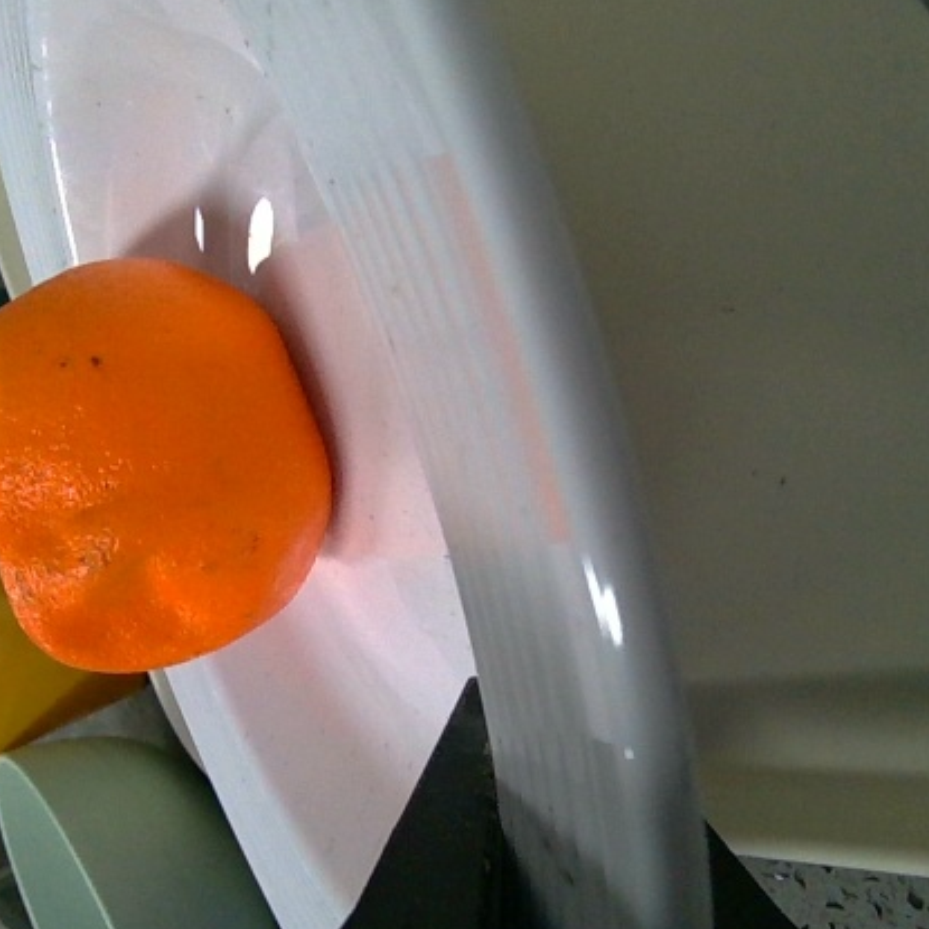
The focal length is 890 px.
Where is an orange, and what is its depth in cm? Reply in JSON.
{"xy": [135, 424], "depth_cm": 13.5}
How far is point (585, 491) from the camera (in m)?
0.055
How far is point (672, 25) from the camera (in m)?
0.104
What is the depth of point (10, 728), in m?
0.313
